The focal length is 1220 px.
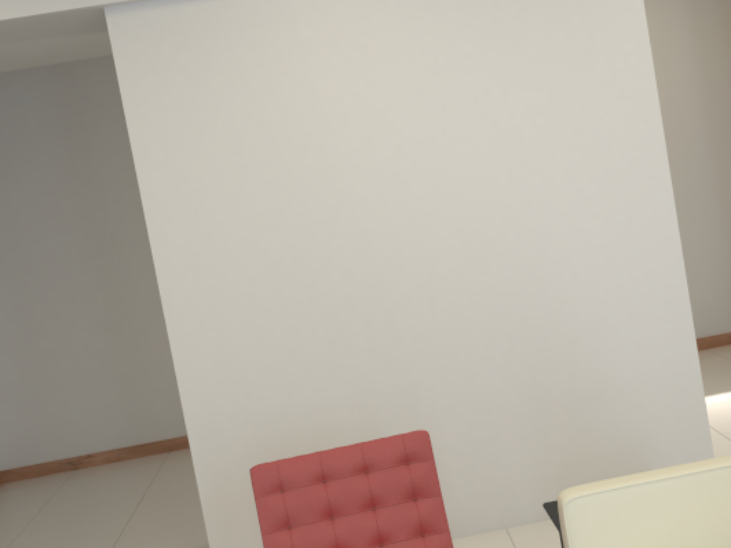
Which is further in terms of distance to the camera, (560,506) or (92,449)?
(92,449)

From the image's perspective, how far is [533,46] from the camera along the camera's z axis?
5.73 meters

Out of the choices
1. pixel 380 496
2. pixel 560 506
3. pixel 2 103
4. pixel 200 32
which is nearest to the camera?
pixel 560 506

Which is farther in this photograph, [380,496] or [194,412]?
[194,412]

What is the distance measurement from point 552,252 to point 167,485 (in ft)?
11.8

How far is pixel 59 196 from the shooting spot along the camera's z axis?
360 inches

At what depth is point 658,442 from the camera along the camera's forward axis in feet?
19.4

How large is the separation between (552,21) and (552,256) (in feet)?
3.68

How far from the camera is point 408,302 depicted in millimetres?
5819

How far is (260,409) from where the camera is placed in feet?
19.2

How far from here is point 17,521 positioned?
804 centimetres

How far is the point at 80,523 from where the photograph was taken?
25.1 ft

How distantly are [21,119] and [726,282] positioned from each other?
5445mm

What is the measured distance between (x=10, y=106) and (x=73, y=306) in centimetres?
152

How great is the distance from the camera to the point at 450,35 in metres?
5.72

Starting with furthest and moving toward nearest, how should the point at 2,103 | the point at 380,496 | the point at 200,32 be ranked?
the point at 2,103
the point at 200,32
the point at 380,496

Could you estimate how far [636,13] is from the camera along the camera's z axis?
18.8 feet

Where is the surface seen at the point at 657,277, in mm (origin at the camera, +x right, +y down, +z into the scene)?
(1420, 17, 5838)

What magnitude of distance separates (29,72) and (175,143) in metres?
3.79

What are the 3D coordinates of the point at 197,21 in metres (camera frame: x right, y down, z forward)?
(-0.77, -1.16, 5.69)

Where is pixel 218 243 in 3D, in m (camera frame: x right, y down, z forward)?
(-0.68, -0.15, 5.77)

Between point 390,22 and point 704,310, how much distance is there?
15.3 feet

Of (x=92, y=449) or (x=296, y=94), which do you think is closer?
(x=296, y=94)
